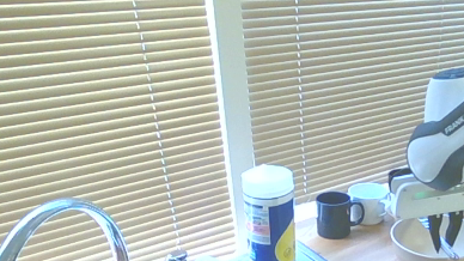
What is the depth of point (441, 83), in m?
0.704
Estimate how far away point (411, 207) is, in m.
0.830
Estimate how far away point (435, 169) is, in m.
0.635
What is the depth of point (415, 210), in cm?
83.4
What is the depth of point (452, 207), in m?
0.837
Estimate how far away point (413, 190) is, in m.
0.812
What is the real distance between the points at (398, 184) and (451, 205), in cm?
10.7
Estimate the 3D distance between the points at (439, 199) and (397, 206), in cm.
7.4
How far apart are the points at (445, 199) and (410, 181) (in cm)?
7.5
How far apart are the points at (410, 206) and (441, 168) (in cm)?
21.0
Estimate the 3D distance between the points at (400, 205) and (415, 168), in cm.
17.1
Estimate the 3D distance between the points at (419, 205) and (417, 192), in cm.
2.6
